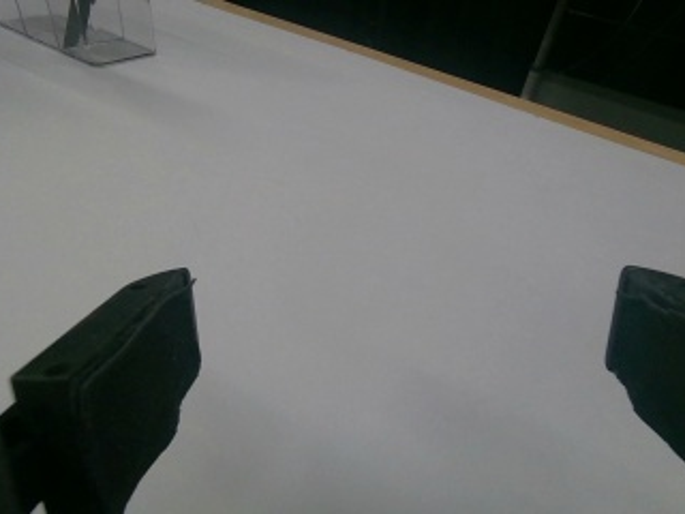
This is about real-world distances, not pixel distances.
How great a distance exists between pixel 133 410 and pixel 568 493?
14.1 cm

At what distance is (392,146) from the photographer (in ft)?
1.064

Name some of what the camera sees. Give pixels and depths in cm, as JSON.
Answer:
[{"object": "holder", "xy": [84, 26], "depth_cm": 35.6}]

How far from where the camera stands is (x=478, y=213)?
0.272 metres

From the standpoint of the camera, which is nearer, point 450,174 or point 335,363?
point 335,363

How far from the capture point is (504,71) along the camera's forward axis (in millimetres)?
1656

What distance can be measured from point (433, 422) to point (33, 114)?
0.296 meters

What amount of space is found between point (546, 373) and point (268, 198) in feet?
0.532

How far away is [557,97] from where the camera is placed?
64.21 inches

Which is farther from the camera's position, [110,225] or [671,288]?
[110,225]

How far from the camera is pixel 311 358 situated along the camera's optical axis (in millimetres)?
176

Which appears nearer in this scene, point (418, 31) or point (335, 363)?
point (335, 363)

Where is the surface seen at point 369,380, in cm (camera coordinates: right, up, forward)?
(1.0, -4.6, 17.2)

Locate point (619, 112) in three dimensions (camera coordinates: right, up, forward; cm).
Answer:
(95.5, 49.8, 155.7)

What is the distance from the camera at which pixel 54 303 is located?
18.1 centimetres

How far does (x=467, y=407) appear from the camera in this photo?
6.60 inches

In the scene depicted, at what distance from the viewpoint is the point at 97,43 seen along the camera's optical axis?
0.368 m

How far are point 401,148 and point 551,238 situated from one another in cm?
12.0
